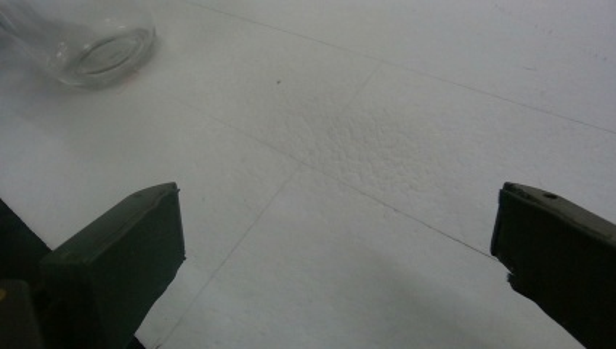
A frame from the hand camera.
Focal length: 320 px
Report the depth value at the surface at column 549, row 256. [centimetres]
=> ~7.2 centimetres.
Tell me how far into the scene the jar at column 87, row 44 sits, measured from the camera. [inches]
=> ~10.3 inches.
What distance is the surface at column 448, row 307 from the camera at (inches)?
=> ~5.0 inches.
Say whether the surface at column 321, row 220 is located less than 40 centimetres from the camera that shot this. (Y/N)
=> Y.
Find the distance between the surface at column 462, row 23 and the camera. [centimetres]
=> ~21.8 centimetres.
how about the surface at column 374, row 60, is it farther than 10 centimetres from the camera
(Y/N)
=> Y.
